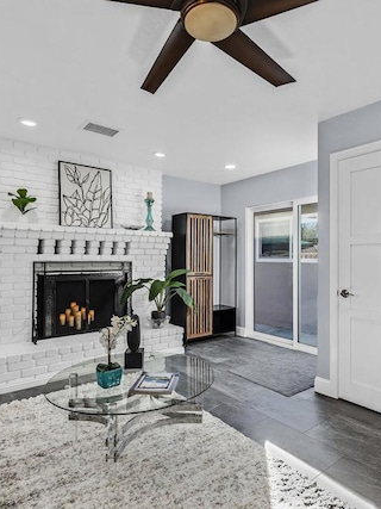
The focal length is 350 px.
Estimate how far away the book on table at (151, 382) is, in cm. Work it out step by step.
Edge pixels: (134, 383), (177, 384)
Real size ≈ 26.5 cm
Size in the image = √((177 − 134)² + (384 − 383)²) = 43 px
Distance = focal length × real size ÷ size in the image = 350 × 26.5 ÷ 43 = 215.7 cm
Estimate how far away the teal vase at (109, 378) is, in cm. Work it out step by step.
Edge pixels: (96, 376), (122, 376)
Real size ≈ 15.8 cm
Size in the image = 122 − 96 = 26 px
Distance = focal length × real size ÷ size in the image = 350 × 15.8 ÷ 26 = 212.7 cm
